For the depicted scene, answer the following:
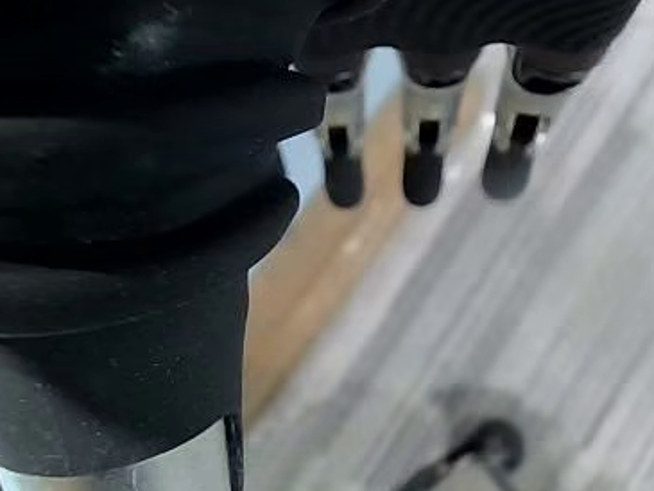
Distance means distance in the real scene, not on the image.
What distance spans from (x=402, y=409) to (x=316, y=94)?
1.874 ft

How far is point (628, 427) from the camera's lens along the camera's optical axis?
53.1 centimetres

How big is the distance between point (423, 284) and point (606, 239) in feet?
0.665

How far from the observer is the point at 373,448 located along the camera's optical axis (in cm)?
59.4

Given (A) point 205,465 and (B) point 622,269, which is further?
(B) point 622,269

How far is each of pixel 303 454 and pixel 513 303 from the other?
0.962ft

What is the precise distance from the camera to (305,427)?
62.6 centimetres

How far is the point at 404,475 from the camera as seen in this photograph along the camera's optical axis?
0.575 m

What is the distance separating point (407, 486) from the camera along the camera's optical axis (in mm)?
569

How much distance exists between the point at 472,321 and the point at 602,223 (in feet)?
0.584

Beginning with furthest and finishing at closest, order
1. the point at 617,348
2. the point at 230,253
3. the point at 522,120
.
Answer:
the point at 617,348
the point at 522,120
the point at 230,253

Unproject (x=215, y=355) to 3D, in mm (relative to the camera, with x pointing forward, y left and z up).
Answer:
(73, 15, -15)

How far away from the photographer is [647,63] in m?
0.607

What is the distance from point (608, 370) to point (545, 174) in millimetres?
222

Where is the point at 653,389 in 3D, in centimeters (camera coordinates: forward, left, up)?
(53.2, -33.3, -14.7)

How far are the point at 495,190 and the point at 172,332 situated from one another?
0.133m

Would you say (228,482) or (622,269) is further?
(622,269)

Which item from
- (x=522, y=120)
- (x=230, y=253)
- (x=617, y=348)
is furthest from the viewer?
(x=617, y=348)

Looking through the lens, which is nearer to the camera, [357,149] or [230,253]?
[230,253]

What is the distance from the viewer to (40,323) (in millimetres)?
56

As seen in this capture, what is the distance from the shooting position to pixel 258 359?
62.9 centimetres

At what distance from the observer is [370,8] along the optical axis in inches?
2.57

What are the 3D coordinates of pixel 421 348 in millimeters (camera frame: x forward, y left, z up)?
(605, -110, -118)
